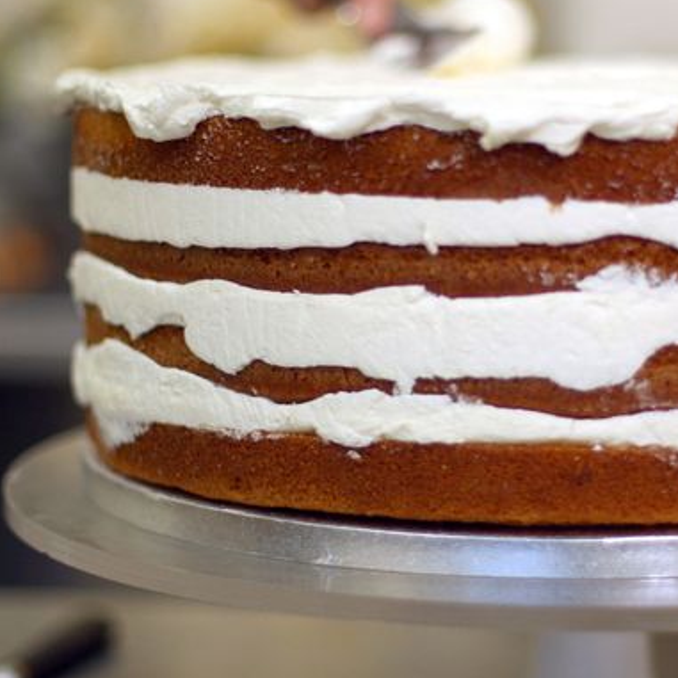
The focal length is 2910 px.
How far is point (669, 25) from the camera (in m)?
1.175
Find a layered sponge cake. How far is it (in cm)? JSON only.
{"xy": [568, 287], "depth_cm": 71.1}
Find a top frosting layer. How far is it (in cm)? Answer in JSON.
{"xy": [557, 98], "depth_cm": 70.8}
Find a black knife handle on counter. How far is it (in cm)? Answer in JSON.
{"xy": [59, 652], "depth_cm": 93.6}
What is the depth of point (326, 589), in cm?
69.0
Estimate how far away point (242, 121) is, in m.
0.731
